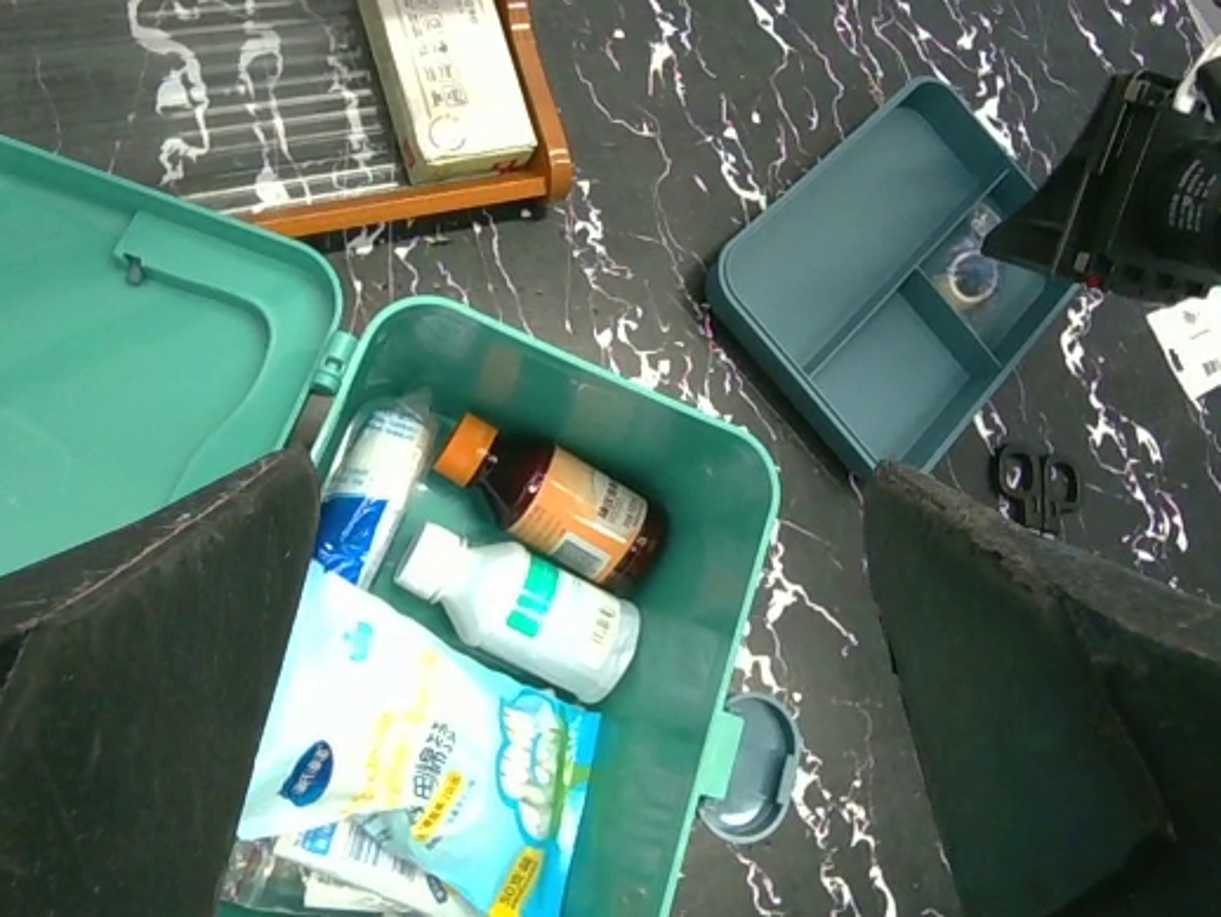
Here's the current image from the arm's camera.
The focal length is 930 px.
- Robot gripper fingers open to 80 millimetres: is the white bottle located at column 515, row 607 too wide to fit between them? (Y/N)
= N
- With respect to the white bottle located at column 515, row 607, what is the relative position of the white carton located at column 432, row 22 along the camera's left/right, up/down and forward/back axes? [mm] Positive means right and up and forward.
= (-43, 253, 55)
